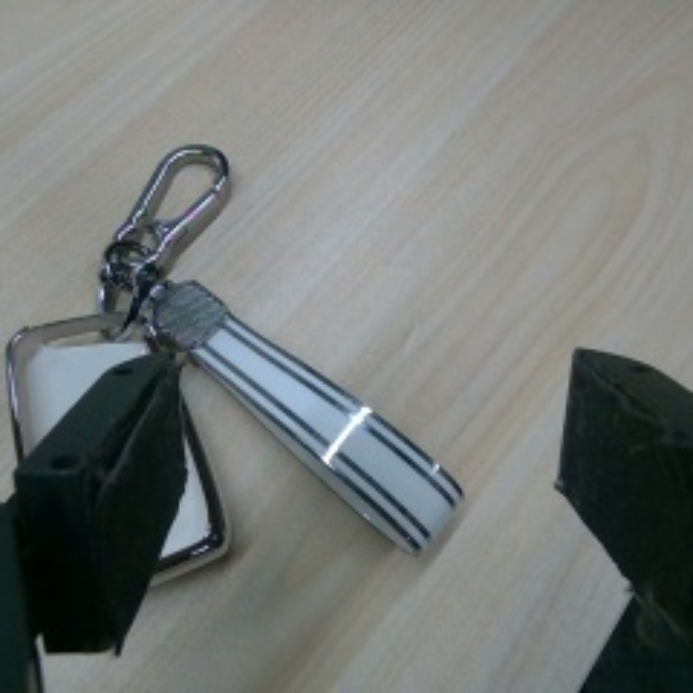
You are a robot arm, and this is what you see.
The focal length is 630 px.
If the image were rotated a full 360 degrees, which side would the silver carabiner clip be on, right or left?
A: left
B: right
A
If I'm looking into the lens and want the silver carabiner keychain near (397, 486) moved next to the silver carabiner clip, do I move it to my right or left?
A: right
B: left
A
